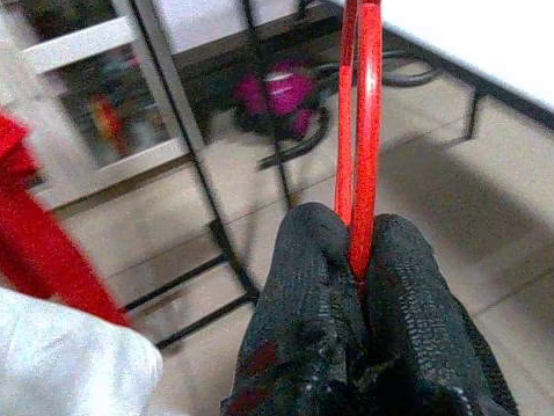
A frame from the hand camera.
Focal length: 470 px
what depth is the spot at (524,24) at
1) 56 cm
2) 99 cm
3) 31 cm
3)

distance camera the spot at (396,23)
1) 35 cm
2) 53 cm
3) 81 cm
1)

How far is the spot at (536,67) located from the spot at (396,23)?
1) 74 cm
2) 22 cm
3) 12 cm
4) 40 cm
3)

